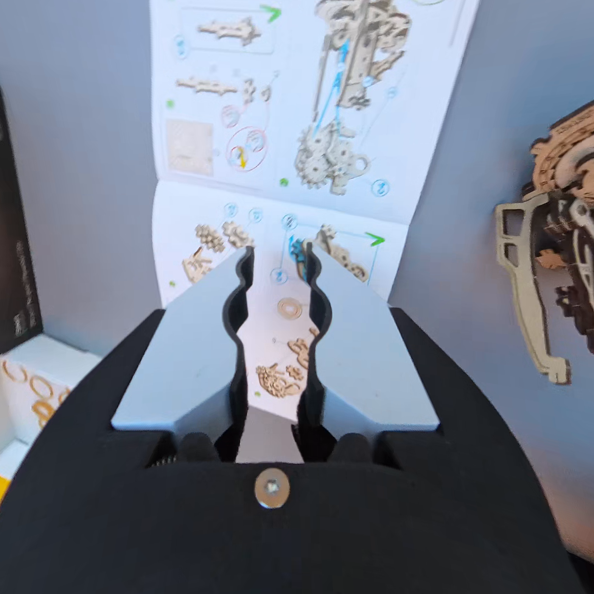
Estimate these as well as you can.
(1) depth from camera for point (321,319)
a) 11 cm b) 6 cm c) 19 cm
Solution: a
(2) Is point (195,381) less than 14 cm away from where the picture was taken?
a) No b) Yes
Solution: b
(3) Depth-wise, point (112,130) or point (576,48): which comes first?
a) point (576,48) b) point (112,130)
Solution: a
